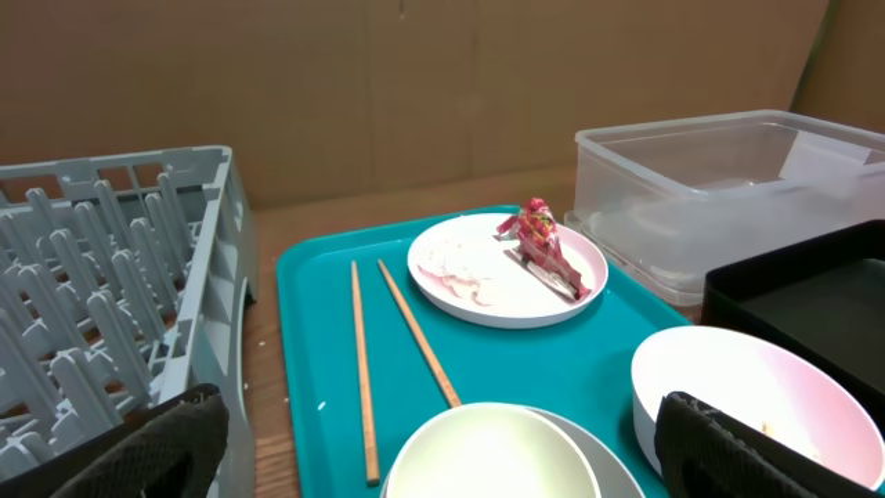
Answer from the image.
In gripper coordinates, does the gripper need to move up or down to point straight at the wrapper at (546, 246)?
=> down
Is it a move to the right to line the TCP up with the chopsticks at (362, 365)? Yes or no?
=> no
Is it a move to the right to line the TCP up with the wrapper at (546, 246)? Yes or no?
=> yes
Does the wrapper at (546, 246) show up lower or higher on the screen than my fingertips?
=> higher
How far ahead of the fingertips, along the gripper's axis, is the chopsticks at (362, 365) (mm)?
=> 190
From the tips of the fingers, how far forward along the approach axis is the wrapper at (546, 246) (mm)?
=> 314
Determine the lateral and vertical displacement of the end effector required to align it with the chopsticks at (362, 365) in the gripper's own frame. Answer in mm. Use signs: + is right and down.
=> -60, 151
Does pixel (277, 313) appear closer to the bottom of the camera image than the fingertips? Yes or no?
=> no
